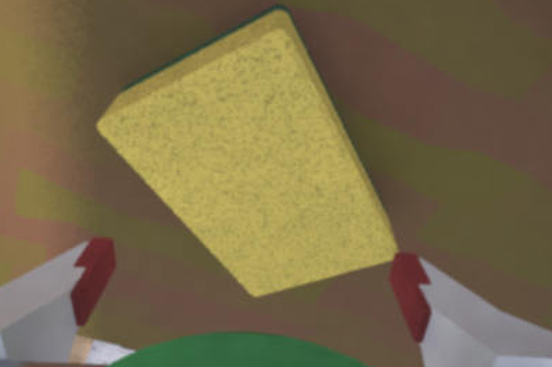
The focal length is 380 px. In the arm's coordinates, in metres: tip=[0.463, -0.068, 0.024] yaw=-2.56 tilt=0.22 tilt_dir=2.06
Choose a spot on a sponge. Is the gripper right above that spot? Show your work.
Sponge: pixel (254, 157)
Spot straight below the gripper: (259, 180)
Gap right in the picture ≈ -0.002 m
Gap up in the picture ≈ 0.011 m
Picture right, in the arm's axes = (cos(yaw), sin(yaw)) = (cos(-2.56), sin(-2.56)) = (-0.836, -0.549)
Picture up, in the arm's axes = (-sin(yaw), cos(yaw)) = (0.549, -0.836)
Move = gap right × picture right + gap up × picture up = -0.002 × (-0.836, -0.549) + 0.011 × (0.549, -0.836) = (0.008, -0.008) m
Goal = tip + move = (0.463, -0.068) + (0.008, -0.008) = (0.471, -0.076) m
Distance to move = √(0.008² + (-0.008)²) = 0.011 m
Lined up (within 0.02 m)? 0.011 < 0.02, so yes
